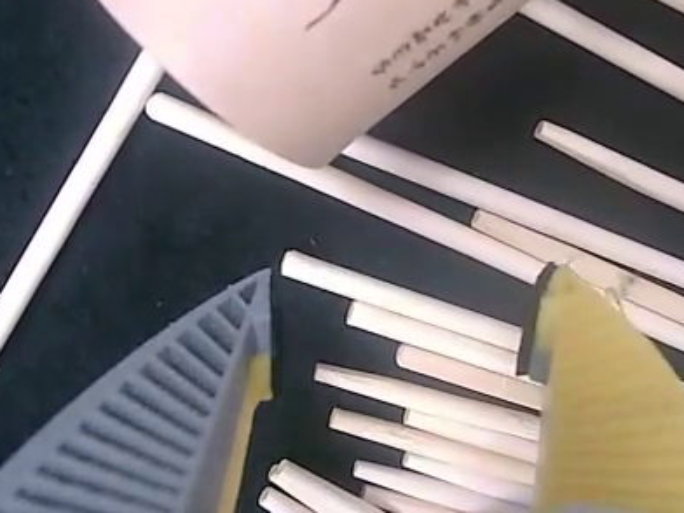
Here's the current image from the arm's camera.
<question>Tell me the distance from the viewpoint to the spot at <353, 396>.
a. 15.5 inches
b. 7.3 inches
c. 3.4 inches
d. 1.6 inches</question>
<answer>b. 7.3 inches</answer>
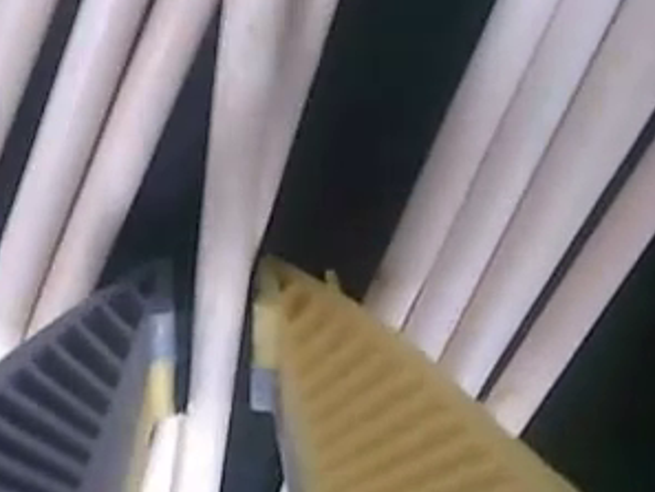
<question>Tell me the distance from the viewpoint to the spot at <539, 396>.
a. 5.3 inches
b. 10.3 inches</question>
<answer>a. 5.3 inches</answer>
